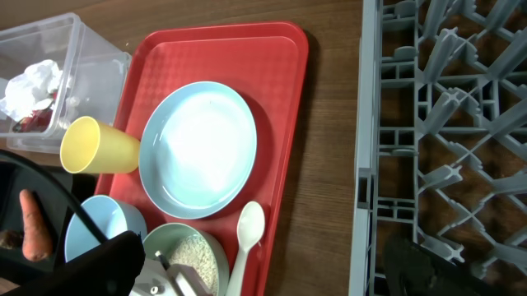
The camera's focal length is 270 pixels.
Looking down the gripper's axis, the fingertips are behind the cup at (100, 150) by 229 millimetres.
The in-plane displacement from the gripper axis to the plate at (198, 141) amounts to 88 millimetres left and 75 millimetres down.
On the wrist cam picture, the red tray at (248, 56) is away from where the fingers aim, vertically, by 32 millimetres up.
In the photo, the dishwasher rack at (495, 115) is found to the right of the gripper.
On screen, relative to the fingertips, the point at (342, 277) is lower.
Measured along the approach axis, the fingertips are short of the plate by 270 millimetres.
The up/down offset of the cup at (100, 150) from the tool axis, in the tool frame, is 72 millimetres down.
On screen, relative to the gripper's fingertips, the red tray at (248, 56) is higher.
